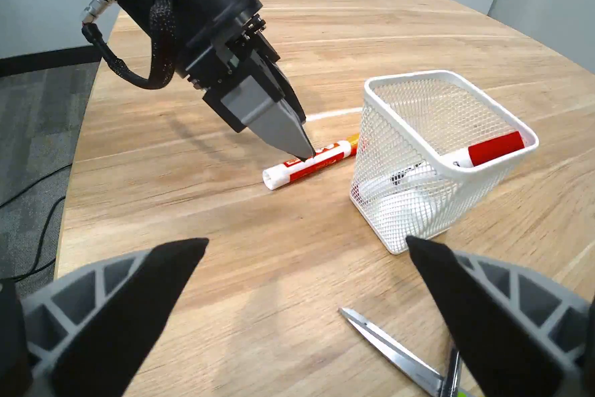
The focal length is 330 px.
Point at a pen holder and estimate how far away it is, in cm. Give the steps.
Pixel: (419, 117)
Edges: (354, 204), (478, 89)
Size in pixels = √((478 - 354)² + (204 - 89)²) = 169 px
Actual size ≈ 13.3 cm
Depth = focal length × actual size / size in pixels = 330 × 13.3 / 169 = 26.0 cm
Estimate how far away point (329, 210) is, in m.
0.277
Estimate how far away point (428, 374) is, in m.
0.183
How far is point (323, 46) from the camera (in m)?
0.530
